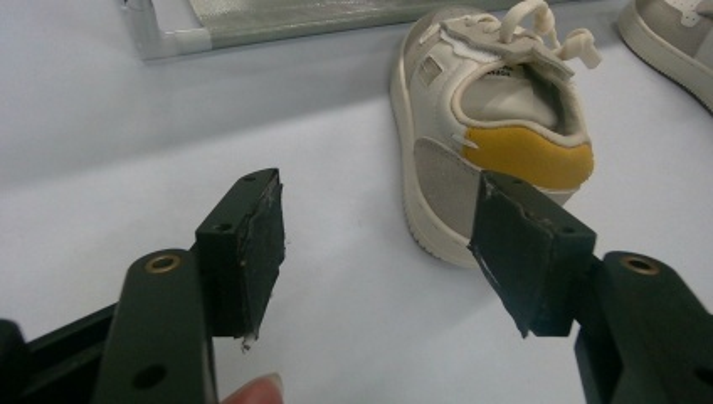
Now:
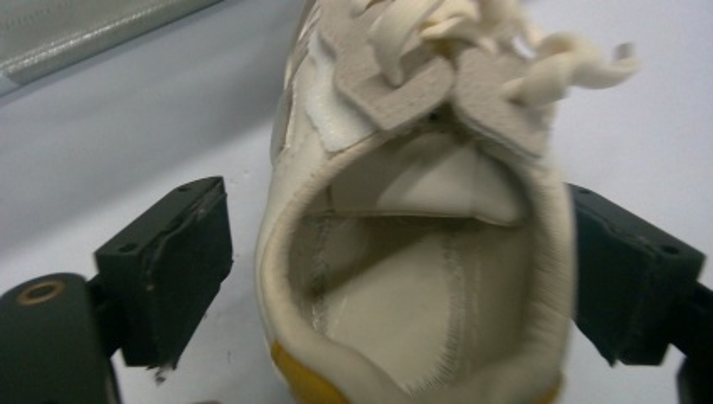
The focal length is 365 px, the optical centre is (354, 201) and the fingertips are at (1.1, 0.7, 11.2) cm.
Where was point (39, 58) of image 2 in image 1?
[233, 34]
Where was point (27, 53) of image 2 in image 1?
[228, 29]
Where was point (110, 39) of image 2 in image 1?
[275, 35]
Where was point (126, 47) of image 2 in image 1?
[282, 43]
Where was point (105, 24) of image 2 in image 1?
[275, 25]
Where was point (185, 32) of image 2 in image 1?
[319, 43]
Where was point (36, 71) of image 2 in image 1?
[227, 42]
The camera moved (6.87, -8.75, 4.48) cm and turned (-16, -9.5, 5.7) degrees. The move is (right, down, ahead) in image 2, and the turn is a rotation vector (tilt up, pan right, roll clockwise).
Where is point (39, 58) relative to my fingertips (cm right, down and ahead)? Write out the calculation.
In image 1: (233, 34)
Lens distortion: small
With the camera's turn undone = (233, 34) rotated by (16, 9.5, -5.7) degrees = (258, -86)
Parallax in x = 258 − 39 = 219 px
Pixels from centre = 258 − 354 = -96 px
Depth = (focal length × move right − pixels from centre × move ahead) ÷ parallax = (365 × 6.87 − (-96) × 4.48) ÷ 219 = (2507.55 − (-430.08)) ÷ 219 = 2937.63 ÷ 219 = 13.4 cm
Right of the camera = (x − centre x) × depth ÷ focal length = (39 − 354) × 13.4 ÷ 365 = -11.6 cm
Down from the camera = (y − centre y) × depth ÷ focal length = (58 − 201) × 13.4 ÷ 365 = -5.2 cm
From the fingertips = (right, down, depth) − fingertips = (-11.6, -5.2, 13.4) − (1.1, 0.7, 11.2) = (-12.7, -5.9, 2.2) cm
Is that point where the fingertips would close? no
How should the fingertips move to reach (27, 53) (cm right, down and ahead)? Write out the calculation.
In image 1: (228, 29)
Lens distortion: small
With the camera's turn undone = (228, 29) rotated by (16, 9.5, -5.7) degrees = (252, -91)
Parallax in x = 252 − 27 = 225 px
Pixels from centre = 252 − 354 = -102 px
Depth = (focal length × move right − pixels from centre × move ahead) ÷ parallax = (365 × 6.87 − (-102) × 4.48) ÷ 225 = (2507.55 − (-456.96)) ÷ 225 = 2964.51 ÷ 225 = 13.2 cm
Right of the camera = (x − centre x) × depth ÷ focal length = (27 − 354) × 13.2 ÷ 365 = -11.8 cm
Down from the camera = (y − centre y) × depth ÷ focal length = (53 − 201) × 13.2 ÷ 365 = -5.4 cm
From the fingertips = (right, down, depth) − fingertips = (-11.8, -5.4, 13.2) − (1.1, 0.7, 11.2) = (-12.9, -6.1, 2.0) cm
Is that point where the fingertips would close? no
